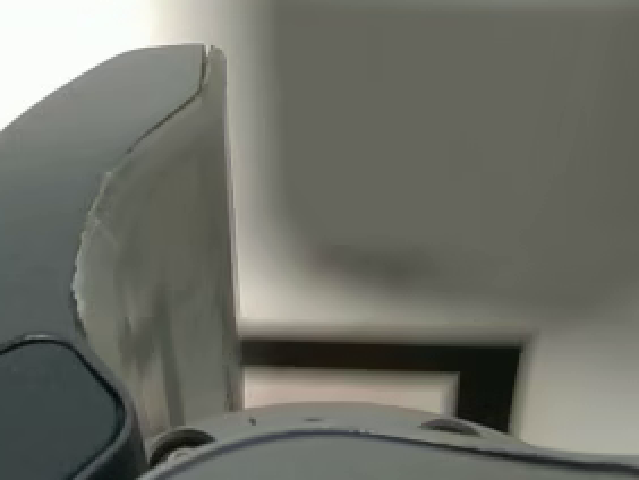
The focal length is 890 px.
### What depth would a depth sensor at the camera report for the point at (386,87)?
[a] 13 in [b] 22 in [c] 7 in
[c]

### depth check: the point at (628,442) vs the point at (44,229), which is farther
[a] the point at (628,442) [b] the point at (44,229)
[a]

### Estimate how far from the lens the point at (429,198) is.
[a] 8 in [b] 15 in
[a]

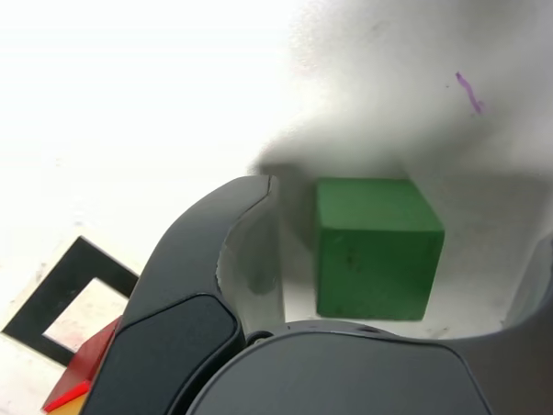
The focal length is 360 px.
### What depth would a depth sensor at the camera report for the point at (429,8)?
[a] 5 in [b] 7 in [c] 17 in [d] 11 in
[a]

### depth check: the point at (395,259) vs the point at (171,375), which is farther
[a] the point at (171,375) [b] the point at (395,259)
[b]

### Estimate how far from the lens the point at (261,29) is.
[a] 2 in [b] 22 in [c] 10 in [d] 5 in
[d]

